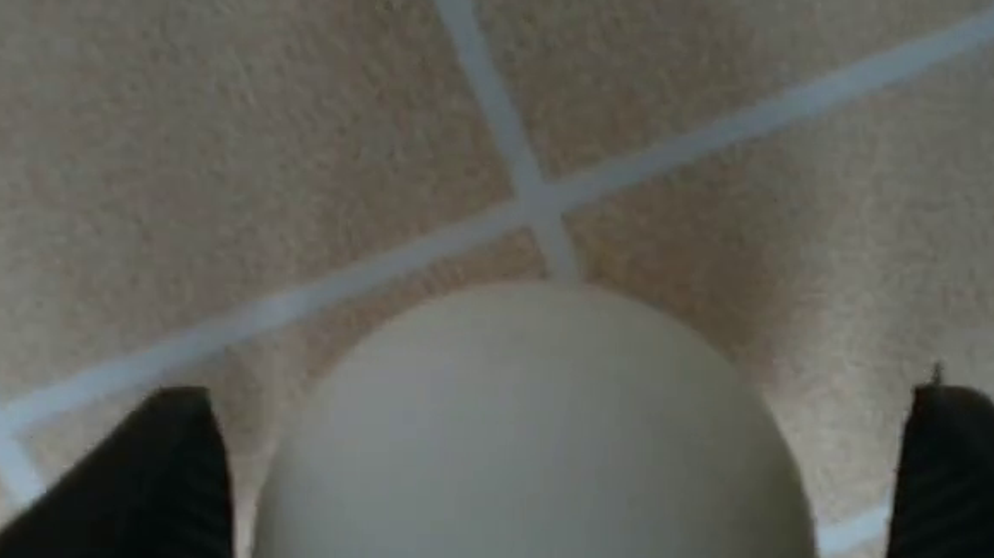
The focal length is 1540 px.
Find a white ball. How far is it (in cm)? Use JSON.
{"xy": [537, 534], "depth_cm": 8.9}
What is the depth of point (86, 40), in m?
0.114
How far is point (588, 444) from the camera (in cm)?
9.2
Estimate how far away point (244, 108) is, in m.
0.117
